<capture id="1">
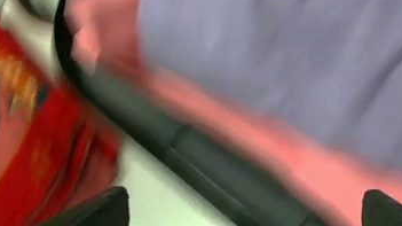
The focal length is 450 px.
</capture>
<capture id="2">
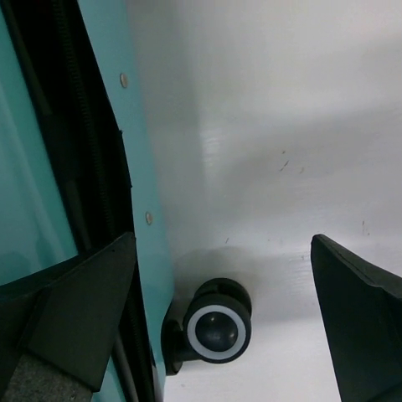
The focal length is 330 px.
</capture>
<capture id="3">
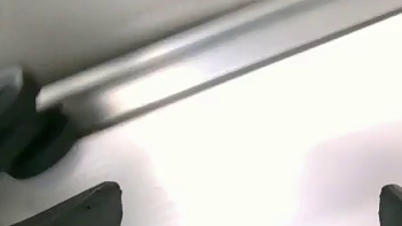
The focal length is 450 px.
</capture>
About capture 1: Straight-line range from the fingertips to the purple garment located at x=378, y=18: 153 mm.
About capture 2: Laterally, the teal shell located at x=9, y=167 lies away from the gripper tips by 82 mm to the left.
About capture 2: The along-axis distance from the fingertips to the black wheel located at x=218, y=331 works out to 6 mm.
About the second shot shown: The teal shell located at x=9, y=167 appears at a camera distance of 130 mm.
